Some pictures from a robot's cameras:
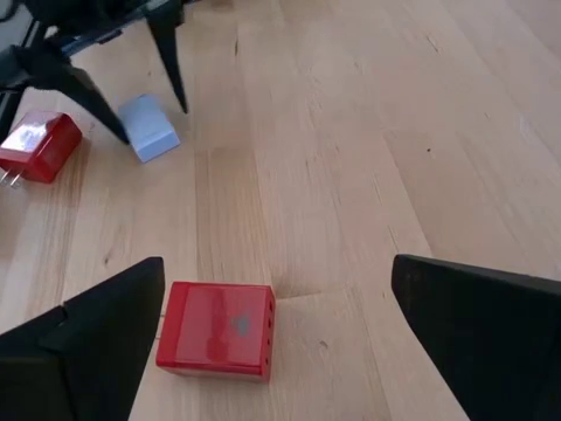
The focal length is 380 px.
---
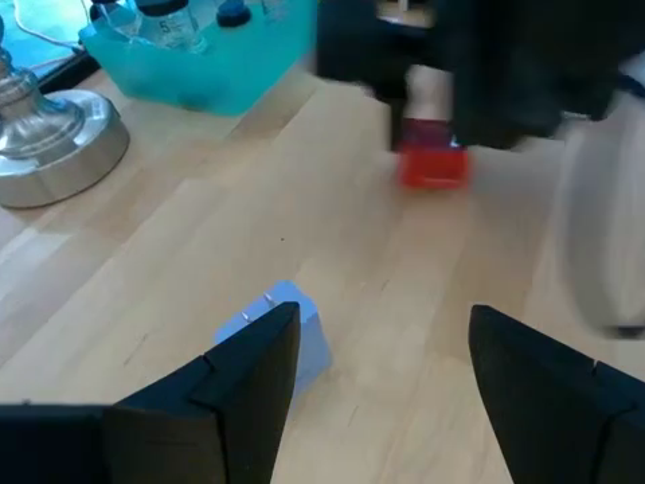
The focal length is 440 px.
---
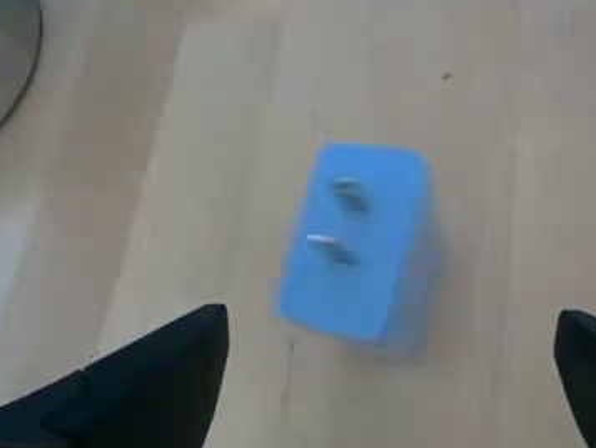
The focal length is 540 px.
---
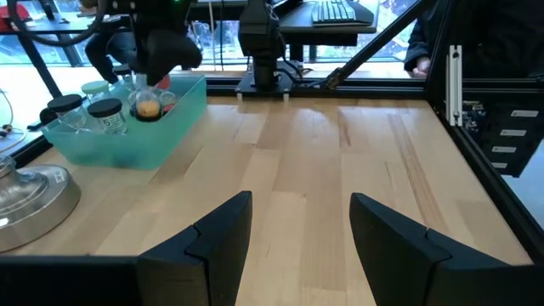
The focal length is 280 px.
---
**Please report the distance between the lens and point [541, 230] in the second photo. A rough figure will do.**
28 cm

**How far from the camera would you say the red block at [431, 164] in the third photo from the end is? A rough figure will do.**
31 cm

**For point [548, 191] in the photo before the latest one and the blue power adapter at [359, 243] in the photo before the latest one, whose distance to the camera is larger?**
point [548, 191] in the photo before the latest one

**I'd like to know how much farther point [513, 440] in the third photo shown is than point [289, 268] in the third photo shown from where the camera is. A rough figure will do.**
2 cm

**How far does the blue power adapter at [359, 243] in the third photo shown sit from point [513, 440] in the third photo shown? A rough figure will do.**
8 cm

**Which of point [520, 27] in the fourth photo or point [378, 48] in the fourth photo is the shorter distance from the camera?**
point [378, 48] in the fourth photo

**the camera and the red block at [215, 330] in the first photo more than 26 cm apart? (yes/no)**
no

